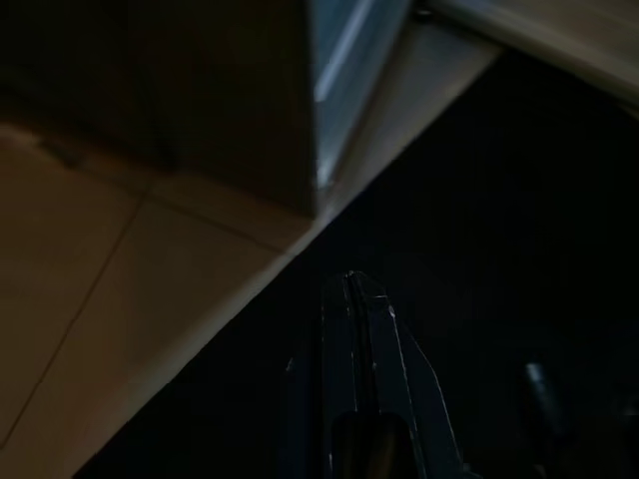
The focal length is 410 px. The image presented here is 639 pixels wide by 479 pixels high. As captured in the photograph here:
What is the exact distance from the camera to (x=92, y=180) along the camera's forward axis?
797 mm

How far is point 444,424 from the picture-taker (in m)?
0.07

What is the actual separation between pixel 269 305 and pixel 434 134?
0.46m

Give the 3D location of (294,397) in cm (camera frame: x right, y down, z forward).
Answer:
(-0.6, 3.0, 7.5)

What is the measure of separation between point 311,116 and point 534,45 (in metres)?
0.66

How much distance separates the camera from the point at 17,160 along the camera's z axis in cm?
80.7

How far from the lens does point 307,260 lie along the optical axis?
0.73 m

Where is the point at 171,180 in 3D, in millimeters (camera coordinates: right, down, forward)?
(-302, -111, 793)

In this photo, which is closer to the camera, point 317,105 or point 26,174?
point 317,105

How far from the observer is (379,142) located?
2.625ft

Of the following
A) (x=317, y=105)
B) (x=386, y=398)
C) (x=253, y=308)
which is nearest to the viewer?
(x=386, y=398)

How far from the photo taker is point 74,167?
2.636 feet

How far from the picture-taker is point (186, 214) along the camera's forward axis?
0.78 meters

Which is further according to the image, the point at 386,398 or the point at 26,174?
the point at 26,174

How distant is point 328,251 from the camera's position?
2.401 ft

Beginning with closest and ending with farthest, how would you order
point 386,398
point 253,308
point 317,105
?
point 386,398
point 317,105
point 253,308

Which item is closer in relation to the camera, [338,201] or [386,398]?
[386,398]

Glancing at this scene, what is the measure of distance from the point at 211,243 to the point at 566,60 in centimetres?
79.2

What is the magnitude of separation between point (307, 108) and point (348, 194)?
1.205 ft

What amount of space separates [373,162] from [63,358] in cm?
65.5

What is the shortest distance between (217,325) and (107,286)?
218 millimetres

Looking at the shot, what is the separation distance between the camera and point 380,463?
0.214ft

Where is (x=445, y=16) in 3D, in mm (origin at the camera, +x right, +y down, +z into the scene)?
(247, -457, 844)
